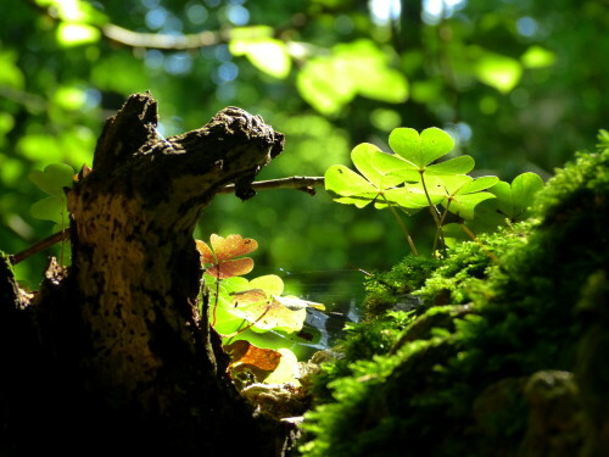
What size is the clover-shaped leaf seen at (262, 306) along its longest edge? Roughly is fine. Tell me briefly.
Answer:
That's around 43 millimeters.
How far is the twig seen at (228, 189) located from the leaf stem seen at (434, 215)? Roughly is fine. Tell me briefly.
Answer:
My estimate is 108 millimeters.
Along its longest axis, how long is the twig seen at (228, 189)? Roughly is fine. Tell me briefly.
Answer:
around 156 millimeters
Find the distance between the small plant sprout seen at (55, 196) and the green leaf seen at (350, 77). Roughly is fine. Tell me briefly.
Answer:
It's about 360 millimeters.
